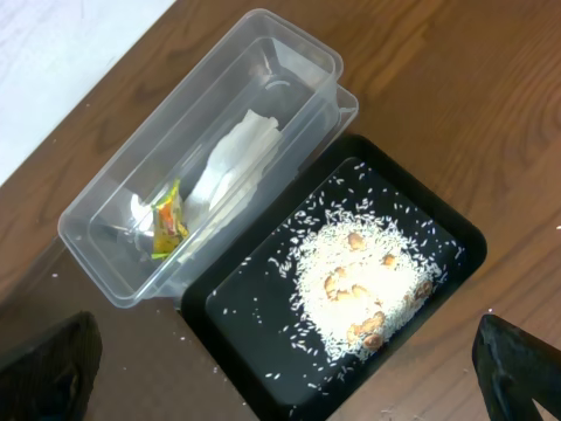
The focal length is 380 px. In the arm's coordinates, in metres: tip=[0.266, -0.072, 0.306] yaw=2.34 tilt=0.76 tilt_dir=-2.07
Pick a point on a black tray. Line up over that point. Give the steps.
Black tray: at (239, 316)
Where the gripper would land: (364, 330)
Offset right in the picture ≈ -0.136 m
Offset up in the picture ≈ 0.013 m
Picture right, in the arm's axes = (cos(yaw), sin(yaw)) = (cos(2.34), sin(2.34)) = (-0.696, 0.718)
Picture up, in the arm's axes = (-sin(yaw), cos(yaw)) = (-0.718, -0.696)
Move = offset right × picture right + offset up × picture up = -0.136 × (-0.696, 0.718) + 0.013 × (-0.718, -0.696) = (0.085, -0.107) m
New position = tip + move = (0.266, -0.072) + (0.085, -0.107) = (0.351, -0.179) m
Length of the move = √(0.085² + (-0.107)²) = 0.137 m
Lined up before moving (within 0.02 m)? 0.137 ≥ 0.02, so no
